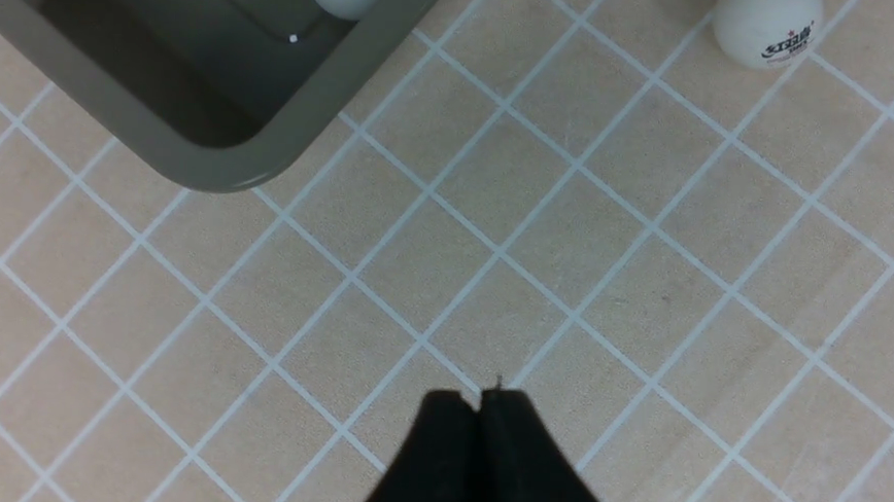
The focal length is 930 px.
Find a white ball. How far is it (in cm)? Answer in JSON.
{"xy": [768, 5], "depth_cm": 34.3}
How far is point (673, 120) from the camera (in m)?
0.378
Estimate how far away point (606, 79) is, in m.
0.383
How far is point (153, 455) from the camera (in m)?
0.378
